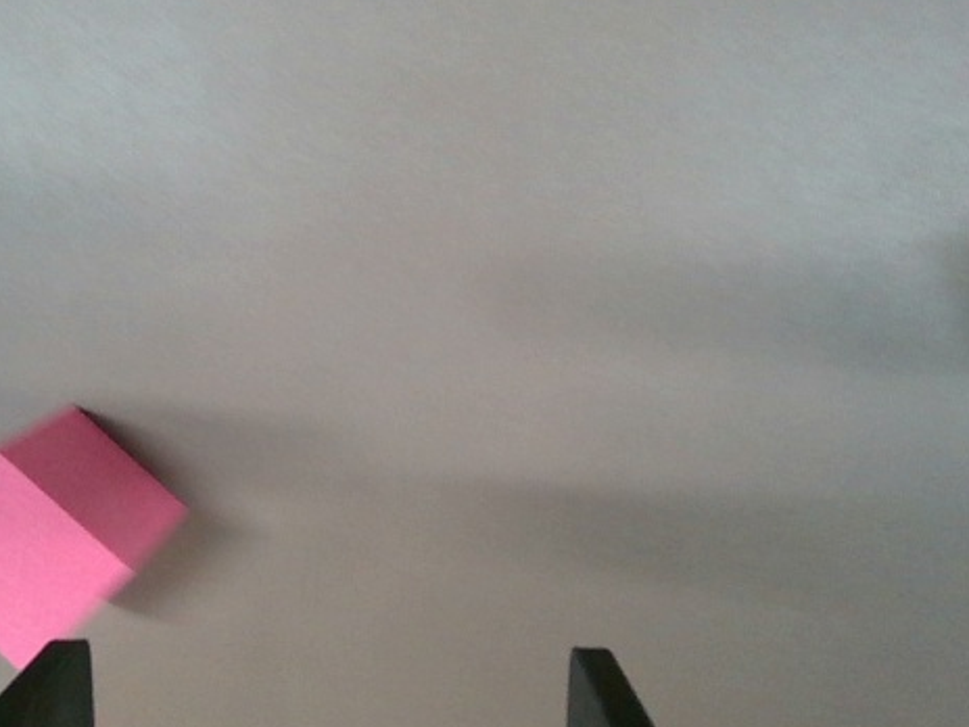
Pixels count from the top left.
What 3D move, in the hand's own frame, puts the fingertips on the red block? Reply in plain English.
The arm brings its fingertips to the red block by translating the gripper 10.3cm to the left, 0.3cm up and 10.6cm forward.

